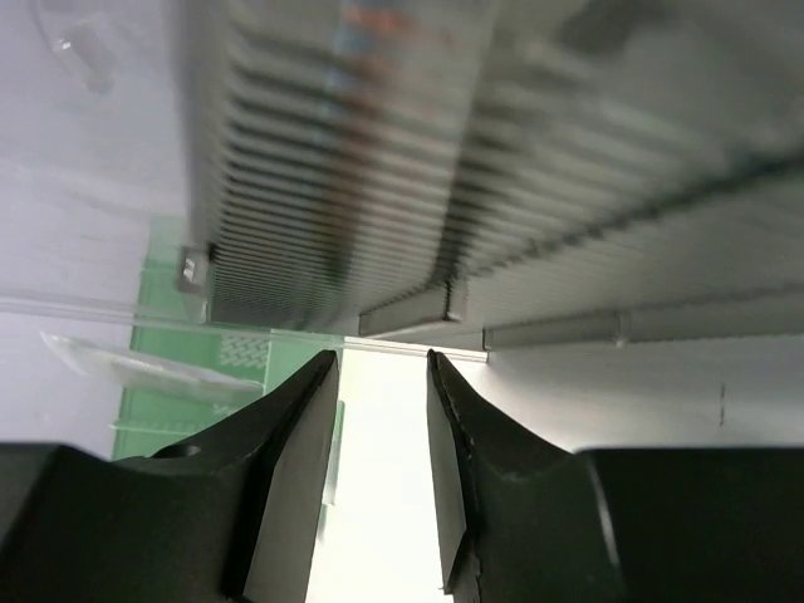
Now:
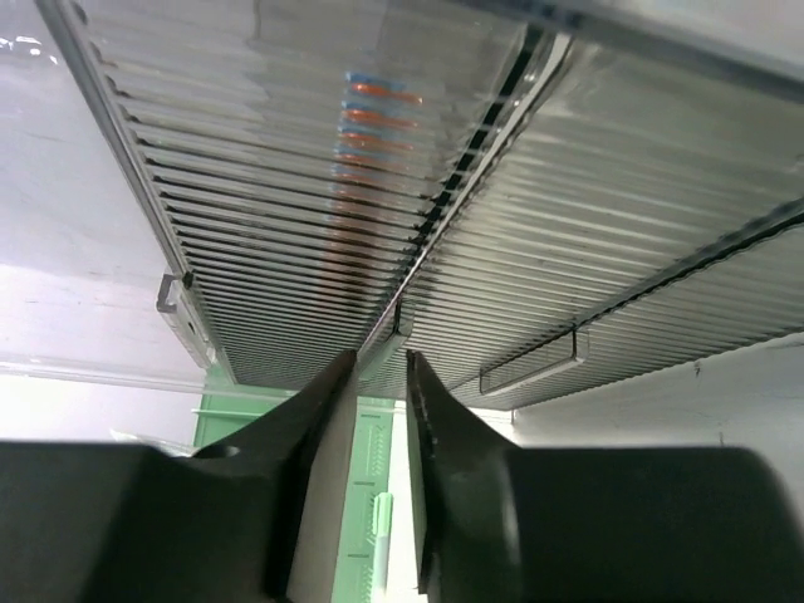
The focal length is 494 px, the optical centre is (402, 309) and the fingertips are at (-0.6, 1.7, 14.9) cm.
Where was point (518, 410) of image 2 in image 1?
[496, 353]
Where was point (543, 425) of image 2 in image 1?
[522, 368]
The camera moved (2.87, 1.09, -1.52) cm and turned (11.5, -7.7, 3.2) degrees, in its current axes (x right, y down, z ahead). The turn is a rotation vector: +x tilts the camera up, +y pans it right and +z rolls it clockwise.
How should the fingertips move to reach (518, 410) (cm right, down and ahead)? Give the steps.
Match in image 1: (496, 353)
Lens distortion: small
Without the rotation = (496, 353) rotated by (-11.5, 7.7, -3.2) degrees = (578, 452)
Shift in x = 578 - 518 = 60 px
Pixels from centre = 578 - 402 = 176 px
Depth = (focal length * move right - pixels from centre * move ahead) / shift = (494 * 2.87 - 176 * (-1.52)) / 60 = (1417.78 - (-267.52)) / 60 = 1685.3 / 60 = 28.1 cm
Right of the camera = (x - centre x) * depth / focal length = (518 - 402) * 28.1 / 494 = 6.6 cm
Down from the camera = (y - centre y) * depth / focal length = (410 - 309) * 28.1 / 494 = 5.7 cm
Offset = (right, down, depth) - fingertips = (6.6, 5.7, 28.1) - (-0.6, 1.7, 14.9) = (7.2, 4.0, 13.2) cm
Between the fingers? no
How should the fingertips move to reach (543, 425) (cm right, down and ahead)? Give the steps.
Match in image 1: (522, 368)
Lens distortion: small
Without the rotation = (522, 368) rotated by (-11.5, 7.7, -3.2) degrees = (609, 468)
Shift in x = 609 - 543 = 66 px
Pixels from centre = 609 - 402 = 207 px
Depth = (focal length * move right - pixels from centre * move ahead) / shift = (494 * 2.87 - 207 * (-1.52)) / 66 = (1417.78 - (-314.64)) / 66 = 1732.42 / 66 = 26.2 cm
Right of the camera = (x - centre x) * depth / focal length = (543 - 402) * 26.2 / 494 = 7.5 cm
Down from the camera = (y - centre y) * depth / focal length = (425 - 309) * 26.2 / 494 = 6.2 cm
Offset = (right, down, depth) - fingertips = (7.5, 6.2, 26.2) - (-0.6, 1.7, 14.9) = (8.1, 4.5, 11.3) cm
Between the fingers? no
